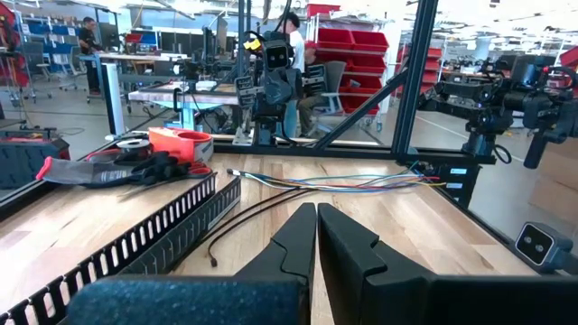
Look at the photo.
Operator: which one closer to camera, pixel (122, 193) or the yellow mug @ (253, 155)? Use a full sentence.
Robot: I can't answer that: there isn't a yellow mug in the photo.
Operator: Locate the pale wooden bench and estimate the distance from the camera (inches).
Robot: (433, 236), 17 inches
Operator: Is a long black comb-slotted rail in the frame?
Robot: Yes.
Operator: At what distance from the camera does pixel (529, 233) appear? Round it. Use a full sentence.
Robot: Seen from the camera, pixel (529, 233) lies at a depth of 15 inches.
